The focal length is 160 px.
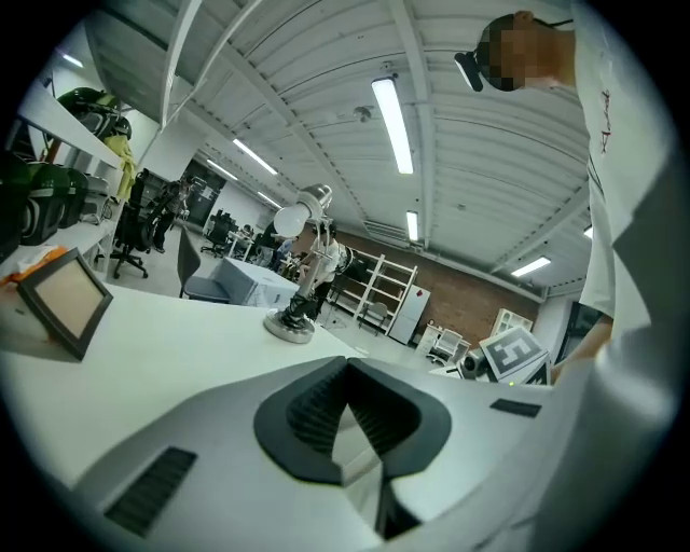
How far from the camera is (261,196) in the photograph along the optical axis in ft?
14.50

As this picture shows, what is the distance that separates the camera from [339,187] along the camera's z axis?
3276 millimetres

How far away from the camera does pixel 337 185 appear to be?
128.15 inches

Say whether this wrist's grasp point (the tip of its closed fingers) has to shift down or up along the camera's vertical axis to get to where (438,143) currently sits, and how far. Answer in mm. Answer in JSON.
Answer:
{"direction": "up", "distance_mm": 1623}

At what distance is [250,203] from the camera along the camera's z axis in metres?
4.32

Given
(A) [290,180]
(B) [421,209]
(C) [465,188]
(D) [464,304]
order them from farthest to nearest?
(A) [290,180]
(D) [464,304]
(B) [421,209]
(C) [465,188]

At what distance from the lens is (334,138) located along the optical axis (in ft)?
6.98

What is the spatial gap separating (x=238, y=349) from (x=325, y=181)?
407.2 cm

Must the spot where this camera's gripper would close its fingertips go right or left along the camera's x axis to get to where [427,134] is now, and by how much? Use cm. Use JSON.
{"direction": "right", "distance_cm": 86.6}

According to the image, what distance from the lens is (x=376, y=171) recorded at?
2.58 m

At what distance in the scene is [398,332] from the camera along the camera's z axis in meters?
3.89

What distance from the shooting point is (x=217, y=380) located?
18.0cm

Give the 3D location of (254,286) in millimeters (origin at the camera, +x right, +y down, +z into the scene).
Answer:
(-670, 96, 1137)

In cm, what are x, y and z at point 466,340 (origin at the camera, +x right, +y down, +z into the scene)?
(319.1, 173.7, 346.8)

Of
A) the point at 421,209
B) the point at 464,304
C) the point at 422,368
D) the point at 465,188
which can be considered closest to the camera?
the point at 465,188

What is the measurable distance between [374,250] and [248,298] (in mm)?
4155

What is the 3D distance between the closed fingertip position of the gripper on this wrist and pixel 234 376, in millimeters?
236

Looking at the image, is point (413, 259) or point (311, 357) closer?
point (311, 357)

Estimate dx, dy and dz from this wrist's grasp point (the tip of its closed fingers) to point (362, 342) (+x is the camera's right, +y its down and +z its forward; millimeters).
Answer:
(345, 1222, 2752)

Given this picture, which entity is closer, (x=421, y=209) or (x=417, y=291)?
(x=421, y=209)

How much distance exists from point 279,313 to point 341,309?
4.19m

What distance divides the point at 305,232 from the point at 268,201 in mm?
1535

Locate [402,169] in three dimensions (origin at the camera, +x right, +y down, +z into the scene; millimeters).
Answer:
(749, -1322, 1791)

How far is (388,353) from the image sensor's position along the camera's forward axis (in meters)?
2.83

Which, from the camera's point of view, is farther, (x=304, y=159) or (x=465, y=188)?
(x=304, y=159)

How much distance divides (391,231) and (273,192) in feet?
12.48

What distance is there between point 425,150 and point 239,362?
7.570 feet
